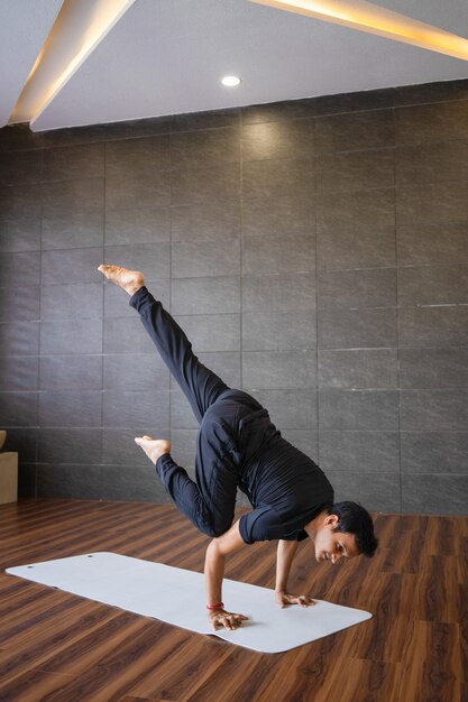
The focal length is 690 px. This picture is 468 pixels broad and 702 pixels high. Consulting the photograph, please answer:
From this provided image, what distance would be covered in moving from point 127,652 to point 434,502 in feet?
10.7

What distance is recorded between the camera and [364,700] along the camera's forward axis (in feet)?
6.39

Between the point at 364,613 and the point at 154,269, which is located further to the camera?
the point at 154,269

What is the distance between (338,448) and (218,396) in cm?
238

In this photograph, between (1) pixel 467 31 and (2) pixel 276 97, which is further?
(2) pixel 276 97

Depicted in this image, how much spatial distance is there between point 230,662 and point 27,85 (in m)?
4.81

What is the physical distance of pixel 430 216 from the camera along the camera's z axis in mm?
5184

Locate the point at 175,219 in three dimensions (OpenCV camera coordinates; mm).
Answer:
(-491, -1109, 5824)

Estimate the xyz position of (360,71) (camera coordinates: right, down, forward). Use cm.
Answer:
(93, -205, 507)

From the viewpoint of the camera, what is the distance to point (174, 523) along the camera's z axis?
15.9 feet

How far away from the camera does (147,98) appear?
5559 mm

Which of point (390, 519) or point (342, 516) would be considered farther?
point (390, 519)

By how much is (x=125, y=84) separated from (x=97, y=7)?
816 mm

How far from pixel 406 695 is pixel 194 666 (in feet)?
2.15

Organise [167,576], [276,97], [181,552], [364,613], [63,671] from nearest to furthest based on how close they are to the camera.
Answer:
1. [63,671]
2. [364,613]
3. [167,576]
4. [181,552]
5. [276,97]

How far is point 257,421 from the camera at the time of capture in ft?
9.13

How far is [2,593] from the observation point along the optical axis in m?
3.00

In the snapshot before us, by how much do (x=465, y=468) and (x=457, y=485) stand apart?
13cm

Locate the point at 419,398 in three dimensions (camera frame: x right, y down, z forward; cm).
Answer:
(137, 35, 511)

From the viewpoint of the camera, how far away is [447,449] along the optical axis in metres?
5.02

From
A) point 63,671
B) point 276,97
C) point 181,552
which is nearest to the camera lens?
point 63,671

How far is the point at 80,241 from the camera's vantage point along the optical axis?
607 cm

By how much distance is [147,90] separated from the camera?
540 cm
